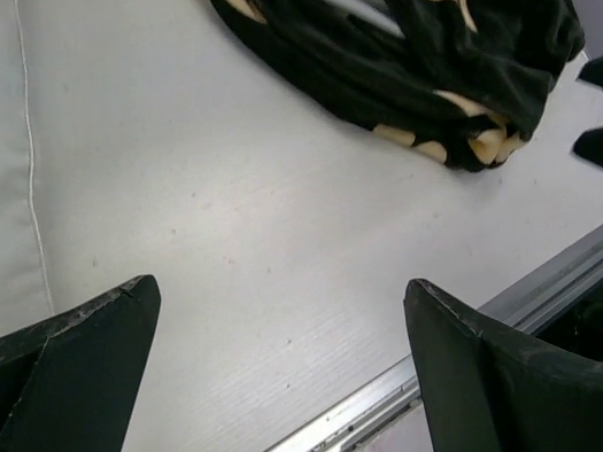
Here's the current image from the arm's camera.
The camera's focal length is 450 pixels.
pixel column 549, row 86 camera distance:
45.7 centimetres
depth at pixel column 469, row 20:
46.2 centimetres
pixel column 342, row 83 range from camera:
43.3 centimetres
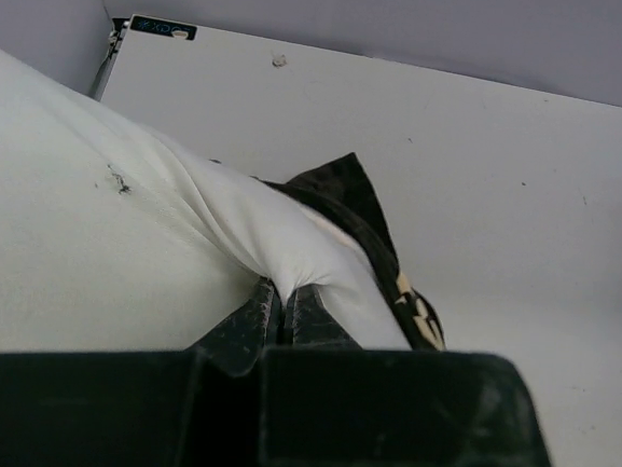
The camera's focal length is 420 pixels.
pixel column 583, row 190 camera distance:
73.2 centimetres
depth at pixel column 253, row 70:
72.6 centimetres
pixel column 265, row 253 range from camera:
14.9 centimetres
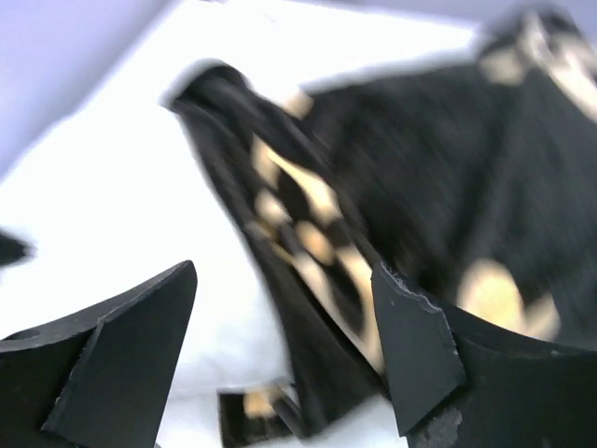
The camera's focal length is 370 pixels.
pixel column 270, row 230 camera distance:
26.2 centimetres
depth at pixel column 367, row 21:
59.2 centimetres
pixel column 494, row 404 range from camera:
6.1 centimetres
